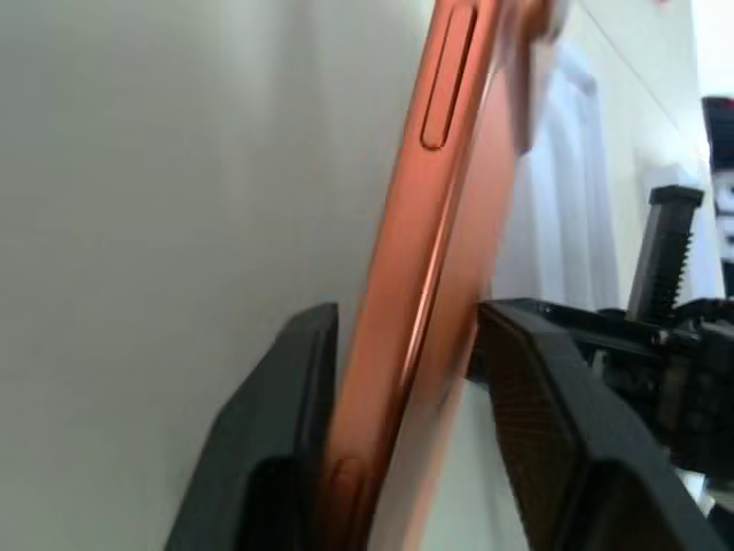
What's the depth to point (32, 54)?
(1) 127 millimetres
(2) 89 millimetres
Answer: 2
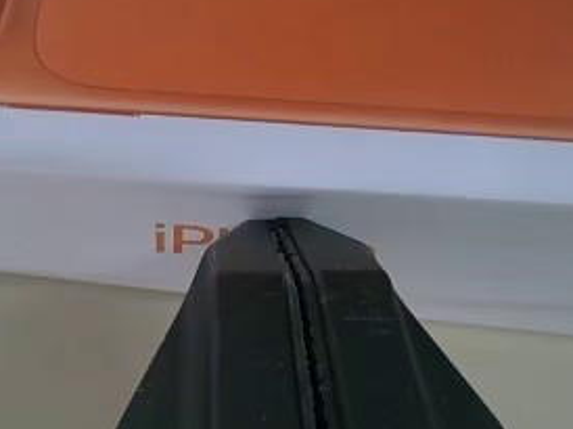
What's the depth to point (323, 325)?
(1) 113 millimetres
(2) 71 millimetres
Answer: 2
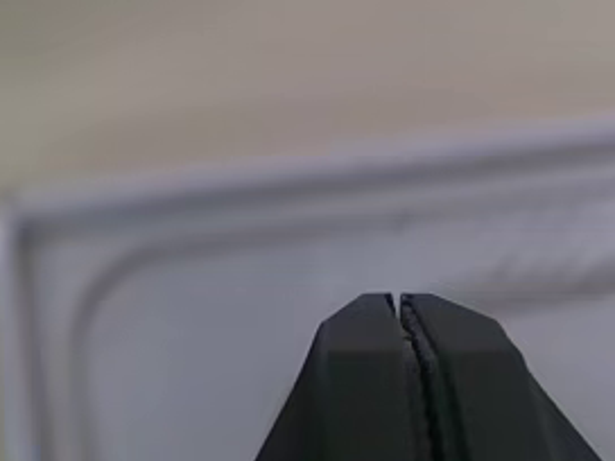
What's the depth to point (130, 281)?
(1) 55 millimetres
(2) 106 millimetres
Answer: 2
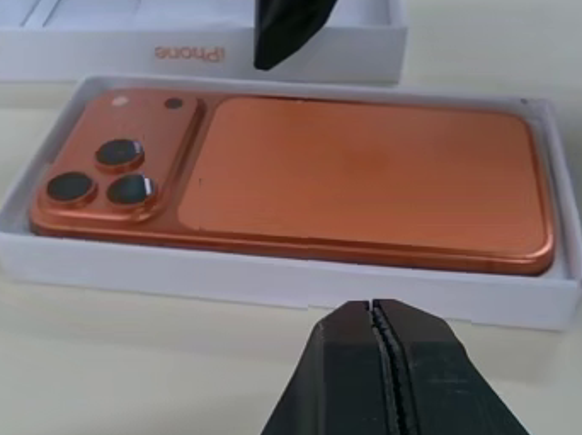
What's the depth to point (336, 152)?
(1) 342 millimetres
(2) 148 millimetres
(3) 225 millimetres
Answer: 3
